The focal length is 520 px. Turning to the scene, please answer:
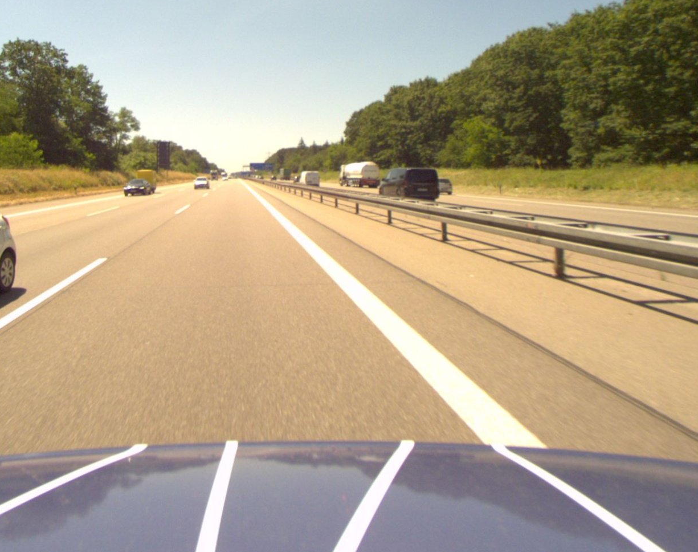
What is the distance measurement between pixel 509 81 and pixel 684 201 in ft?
151

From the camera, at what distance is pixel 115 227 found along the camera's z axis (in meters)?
15.8

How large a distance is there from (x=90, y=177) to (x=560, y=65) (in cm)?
5920

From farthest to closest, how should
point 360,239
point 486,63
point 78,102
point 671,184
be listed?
point 486,63 → point 78,102 → point 671,184 → point 360,239

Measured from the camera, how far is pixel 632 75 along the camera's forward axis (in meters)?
50.3

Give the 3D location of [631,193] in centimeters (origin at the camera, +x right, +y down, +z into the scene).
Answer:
(1682, -551, 3675)

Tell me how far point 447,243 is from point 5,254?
8.74m

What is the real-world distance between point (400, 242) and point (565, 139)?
204 ft

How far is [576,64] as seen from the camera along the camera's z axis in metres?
59.4

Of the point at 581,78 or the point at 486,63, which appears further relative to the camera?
the point at 486,63

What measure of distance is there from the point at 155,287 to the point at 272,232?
279 inches

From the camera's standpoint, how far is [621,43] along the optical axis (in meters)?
50.9

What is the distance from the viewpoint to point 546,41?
2654 inches

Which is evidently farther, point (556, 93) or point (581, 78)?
point (556, 93)

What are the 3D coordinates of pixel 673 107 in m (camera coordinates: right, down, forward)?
(26.71, -14.83, 49.91)

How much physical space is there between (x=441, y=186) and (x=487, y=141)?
2116 inches

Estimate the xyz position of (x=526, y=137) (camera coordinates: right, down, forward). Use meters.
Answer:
(21.68, -18.06, 71.11)

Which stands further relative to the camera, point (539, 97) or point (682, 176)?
point (539, 97)

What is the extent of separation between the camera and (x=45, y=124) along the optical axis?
54233 mm

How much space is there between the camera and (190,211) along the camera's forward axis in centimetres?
2226

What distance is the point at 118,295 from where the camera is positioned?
6.98 metres

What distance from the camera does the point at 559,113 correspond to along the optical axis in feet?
222

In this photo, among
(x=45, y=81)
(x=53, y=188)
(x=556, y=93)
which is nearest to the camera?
(x=53, y=188)
